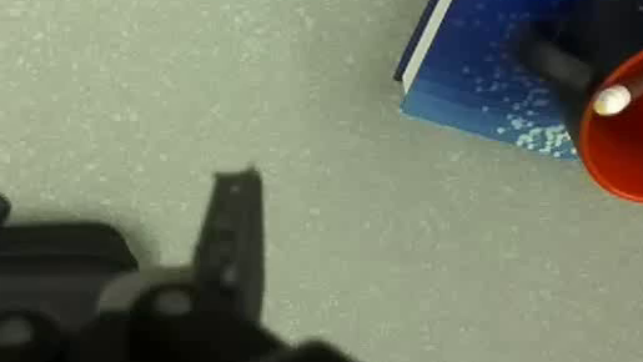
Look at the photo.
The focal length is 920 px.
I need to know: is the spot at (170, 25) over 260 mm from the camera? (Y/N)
Y
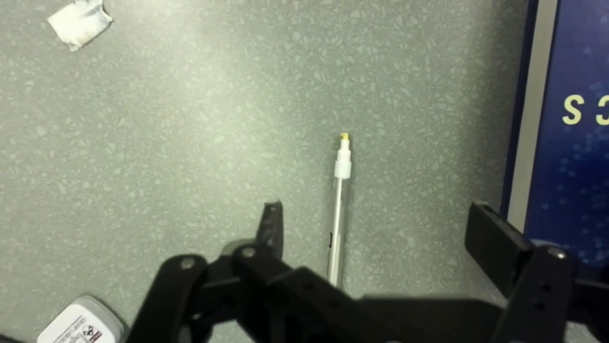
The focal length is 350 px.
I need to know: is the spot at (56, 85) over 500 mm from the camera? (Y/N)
N
